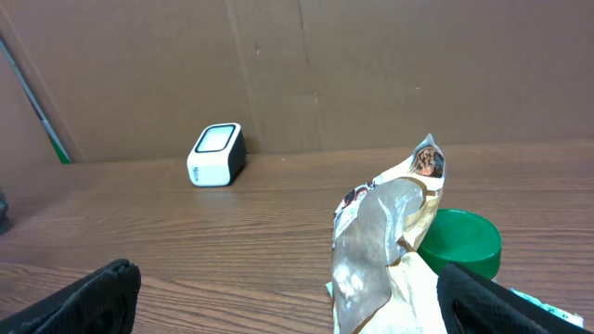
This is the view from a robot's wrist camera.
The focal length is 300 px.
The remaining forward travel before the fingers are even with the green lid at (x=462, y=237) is 12.1 cm.
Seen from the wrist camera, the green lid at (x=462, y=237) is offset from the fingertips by 13.2 cm right.
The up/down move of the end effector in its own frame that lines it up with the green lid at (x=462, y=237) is 7.9 cm down.
